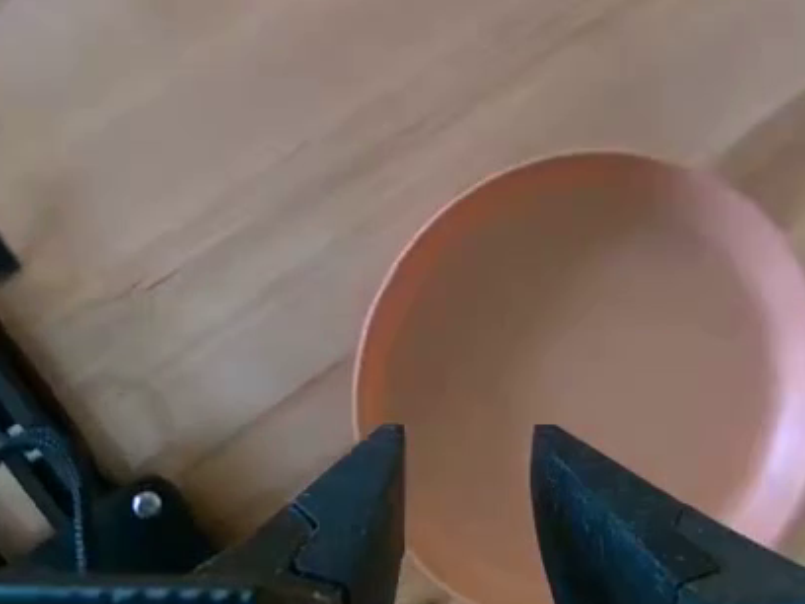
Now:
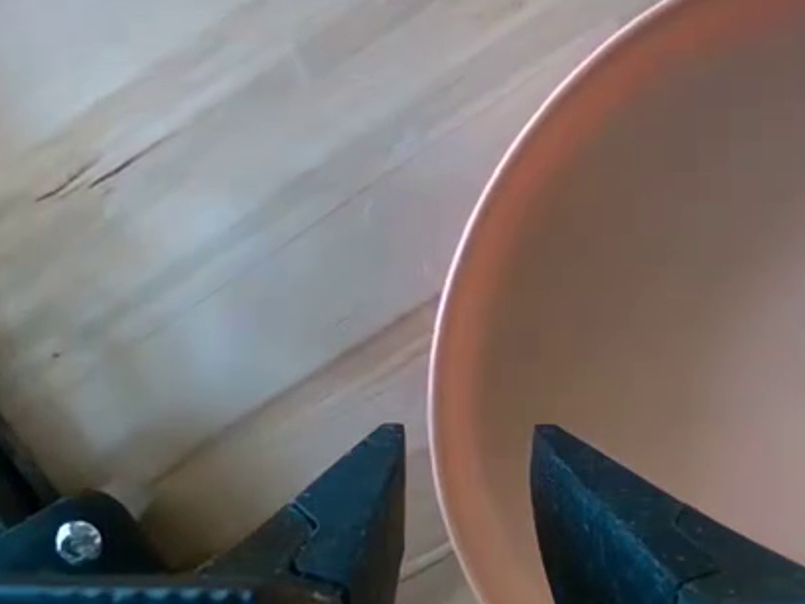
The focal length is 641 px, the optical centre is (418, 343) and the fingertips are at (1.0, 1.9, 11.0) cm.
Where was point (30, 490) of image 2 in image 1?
[104, 480]
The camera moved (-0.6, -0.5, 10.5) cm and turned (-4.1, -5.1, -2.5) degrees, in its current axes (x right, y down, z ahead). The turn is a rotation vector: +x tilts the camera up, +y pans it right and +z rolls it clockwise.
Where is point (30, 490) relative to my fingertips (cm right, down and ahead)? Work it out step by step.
Match in image 1: (104, 480)
Lens distortion: small
Without the rotation = (104, 480) rotated by (4.1, 5.1, 2.5) degrees = (171, 417)
Shift in x = 171 - 30 = 141 px
Pixels from centre = 171 - 418 = -247 px
Depth = (focal length × move right - pixels from centre × move ahead) / shift = (641 × (-0.6) - (-247) × 10.5) / 141 = (-384.6 - (-2593.5)) / 141 = 2208.9 / 141 = 15.7 cm
Right of the camera = (x - centre x) × depth / focal length = (30 - 418) × 15.7 / 641 = -9.5 cm
Down from the camera = (y - centre y) × depth / focal length = (490 - 343) × 15.7 / 641 = 3.6 cm
From the fingertips = (right, down, depth) - fingertips = (-9.5, 3.6, 15.7) - (1.0, 1.9, 11.0) = (-10.5, 1.7, 4.7) cm
If I closed now, would that point be between the fingertips? no
